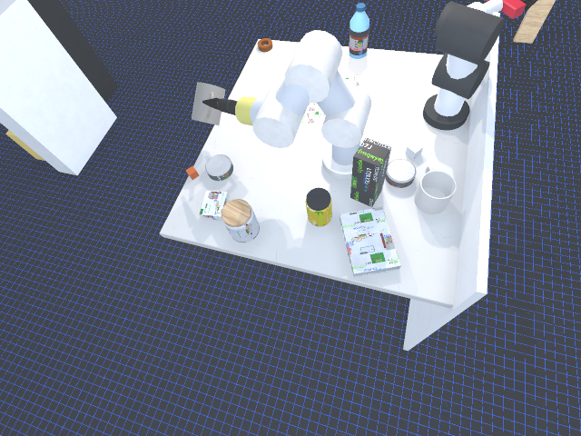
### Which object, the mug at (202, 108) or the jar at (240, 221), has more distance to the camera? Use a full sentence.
Of the mug at (202, 108) and the jar at (240, 221), the one with the larger depth is the mug.

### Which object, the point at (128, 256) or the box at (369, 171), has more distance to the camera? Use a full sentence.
Of the point at (128, 256) and the box at (369, 171), the one with the larger depth is the point at (128, 256).

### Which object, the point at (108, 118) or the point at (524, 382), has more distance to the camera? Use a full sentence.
Of the point at (108, 118) and the point at (524, 382), the one with the larger depth is the point at (108, 118).

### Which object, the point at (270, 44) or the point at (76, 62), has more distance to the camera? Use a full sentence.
Of the point at (270, 44) and the point at (76, 62), the one with the larger depth is the point at (76, 62).

